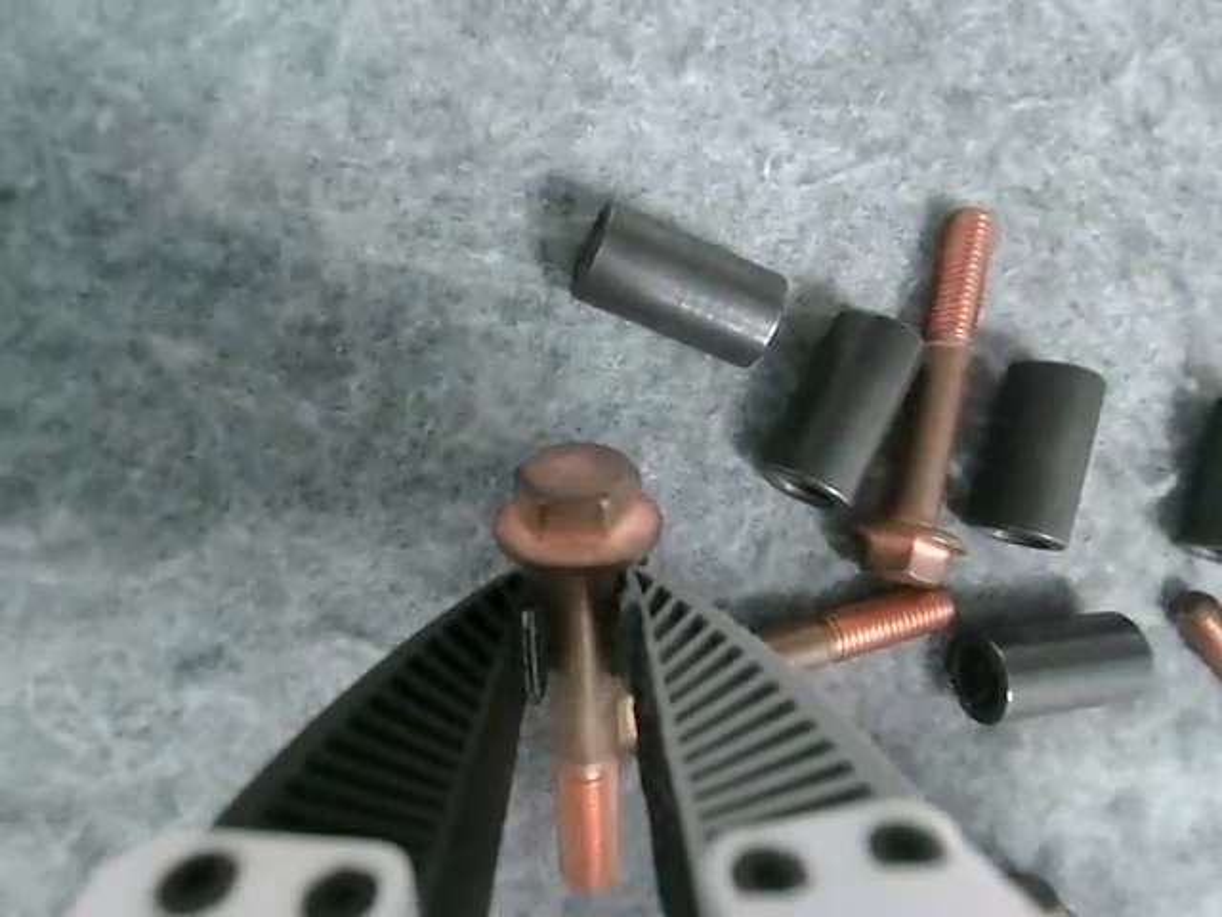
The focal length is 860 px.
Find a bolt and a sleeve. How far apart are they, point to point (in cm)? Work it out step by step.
Bolt: at (579, 526), depth ≈ 11.2 cm
Sleeve: at (678, 283), depth ≈ 14.5 cm
Offset in the image plane ≈ 4.1 cm
Depth offset = 14.5 − 11.2 = 3.3 cm
Straight-line distance = √(offset in the image plane² + depth offset²) = √(4.1² + 3.3²) = 5.3 cm
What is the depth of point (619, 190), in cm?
15.8
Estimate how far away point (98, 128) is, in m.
0.137
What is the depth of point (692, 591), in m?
0.158
